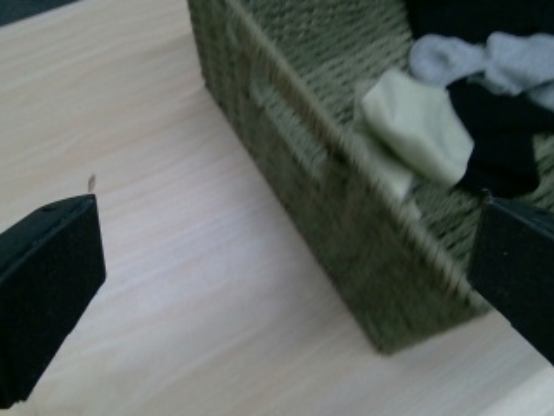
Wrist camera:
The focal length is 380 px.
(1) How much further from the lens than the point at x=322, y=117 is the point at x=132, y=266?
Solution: around 0.086 m
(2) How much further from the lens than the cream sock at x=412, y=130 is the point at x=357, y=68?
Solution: around 0.099 m
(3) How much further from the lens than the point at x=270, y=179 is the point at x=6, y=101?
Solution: around 0.042 m
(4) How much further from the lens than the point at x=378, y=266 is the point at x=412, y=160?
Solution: around 0.063 m
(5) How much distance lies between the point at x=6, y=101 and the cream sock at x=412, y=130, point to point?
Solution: around 0.331 m
